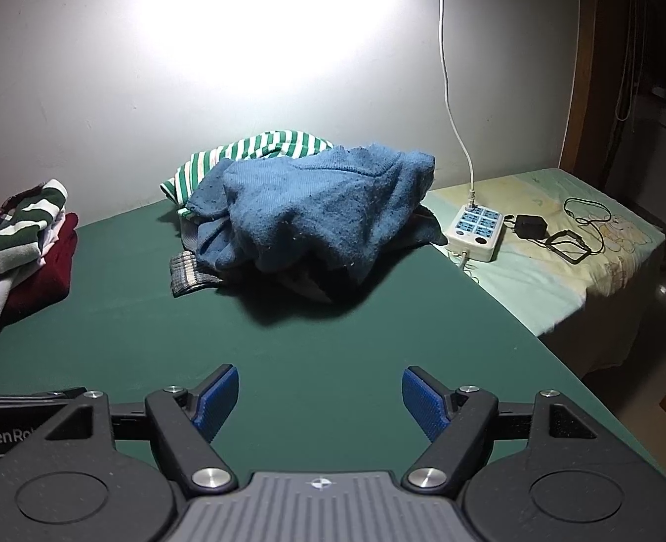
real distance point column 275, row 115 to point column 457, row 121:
18 in
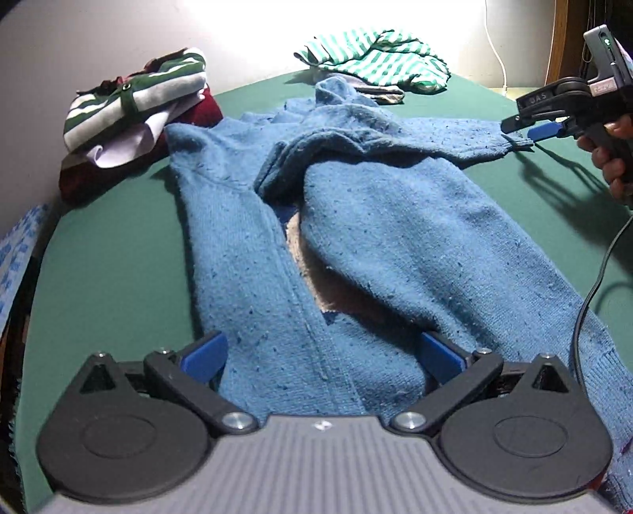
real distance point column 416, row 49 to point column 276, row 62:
12 in
